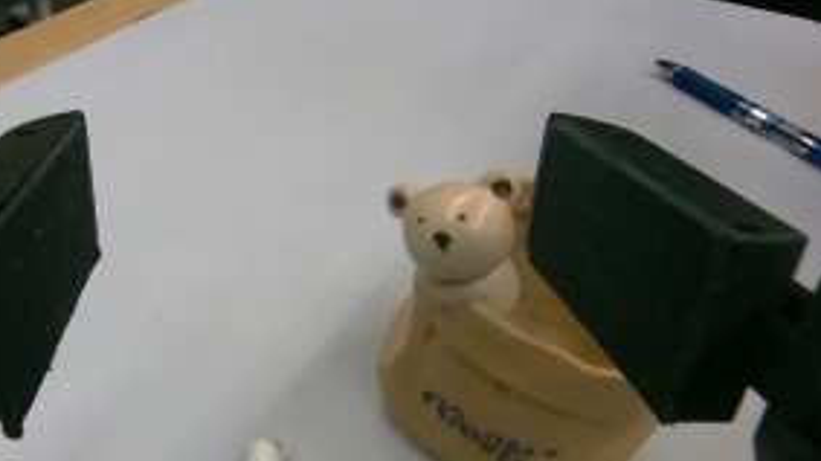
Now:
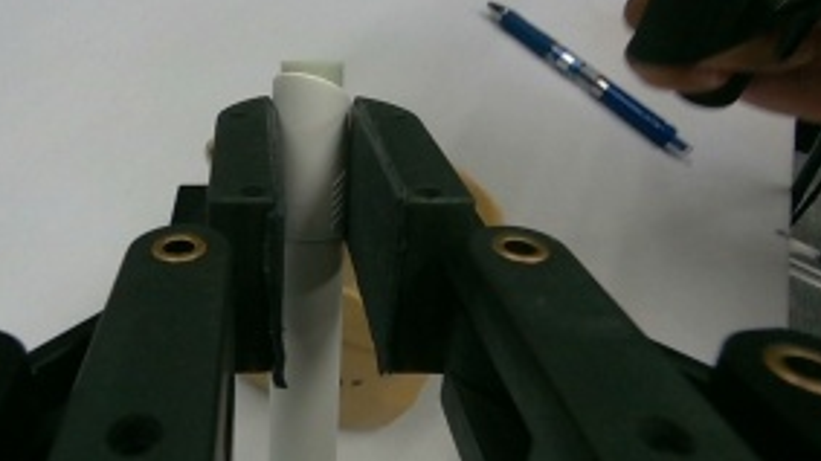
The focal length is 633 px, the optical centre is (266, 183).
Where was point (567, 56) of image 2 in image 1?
[758, 112]
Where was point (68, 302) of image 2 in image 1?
[234, 356]
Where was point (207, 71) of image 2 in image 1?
[361, 134]
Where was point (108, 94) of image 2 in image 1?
[267, 157]
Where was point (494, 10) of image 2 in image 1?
[664, 67]
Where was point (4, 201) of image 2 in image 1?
[172, 256]
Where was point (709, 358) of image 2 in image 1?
out of view
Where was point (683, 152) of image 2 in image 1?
out of view
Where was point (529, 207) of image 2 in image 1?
hidden
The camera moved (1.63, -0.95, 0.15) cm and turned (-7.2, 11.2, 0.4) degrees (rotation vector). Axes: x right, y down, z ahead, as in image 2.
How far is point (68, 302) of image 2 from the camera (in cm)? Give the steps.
Same point in image 1: (234, 356)
Lens distortion: small
With the camera's turn undone = (234, 356) rotated by (7.2, -11.2, -0.4) degrees = (110, 277)
Parallax in x = 110 - 68 = 42 px
Pixels from centre = 110 - 266 = -156 px
Depth = (focal length * move right - pixels from centre * move ahead) / parallax = (633 * 1.63 - (-156) * 0.15) / 42 = (1031.79 - (-23.4)) / 42 = 1055.19 / 42 = 25.1 cm
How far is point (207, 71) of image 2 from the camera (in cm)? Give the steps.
Same point in image 1: (361, 134)
Lens distortion: small
With the camera's turn undone = (361, 134) rotated by (7.2, -11.2, -0.4) degrees = (236, 53)
Parallax in x = 236 - 207 = 29 px
Pixels from centre = 236 - 266 = -30 px
Depth = (focal length * move right - pixels from centre * move ahead) / parallax = (633 * 1.63 - (-30) * 0.15) / 29 = (1031.79 - (-4.5)) / 29 = 1036.29 / 29 = 35.7 cm
